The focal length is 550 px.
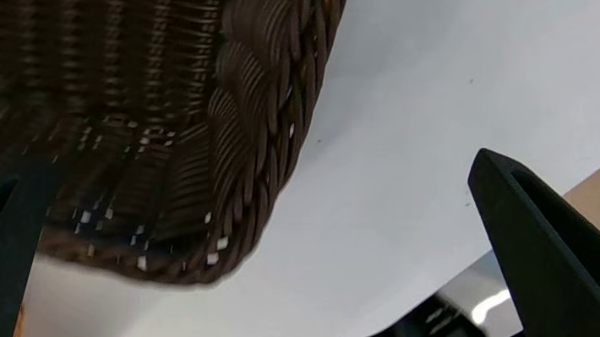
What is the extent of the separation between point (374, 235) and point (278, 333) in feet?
0.311

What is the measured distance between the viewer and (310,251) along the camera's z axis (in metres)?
0.353

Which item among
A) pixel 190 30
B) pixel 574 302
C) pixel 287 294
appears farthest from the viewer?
pixel 287 294

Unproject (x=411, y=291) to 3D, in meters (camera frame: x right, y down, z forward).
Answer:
(0.068, 0.078, 0.354)

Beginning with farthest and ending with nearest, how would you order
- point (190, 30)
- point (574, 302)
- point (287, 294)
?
1. point (287, 294)
2. point (190, 30)
3. point (574, 302)

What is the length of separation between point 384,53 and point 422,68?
0.90 inches

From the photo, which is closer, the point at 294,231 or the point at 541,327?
the point at 541,327

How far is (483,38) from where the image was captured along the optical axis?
31.8 centimetres

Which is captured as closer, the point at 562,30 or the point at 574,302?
the point at 574,302

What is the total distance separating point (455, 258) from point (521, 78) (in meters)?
0.111

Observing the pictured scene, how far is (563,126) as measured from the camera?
0.331 metres

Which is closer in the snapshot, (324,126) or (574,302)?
(574,302)

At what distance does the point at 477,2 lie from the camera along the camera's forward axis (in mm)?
312

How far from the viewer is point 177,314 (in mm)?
369

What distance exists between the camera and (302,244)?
0.352m

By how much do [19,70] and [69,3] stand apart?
0.153 feet

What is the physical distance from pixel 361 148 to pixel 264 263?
3.80 inches

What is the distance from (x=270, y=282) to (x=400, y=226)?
0.295ft

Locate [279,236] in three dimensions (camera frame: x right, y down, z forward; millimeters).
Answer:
(-14, 44, 352)

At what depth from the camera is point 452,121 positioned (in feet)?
1.089

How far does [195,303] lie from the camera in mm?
366

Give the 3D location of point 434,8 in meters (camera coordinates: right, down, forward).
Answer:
(0.070, -0.086, 0.311)

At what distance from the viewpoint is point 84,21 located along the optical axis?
274 mm
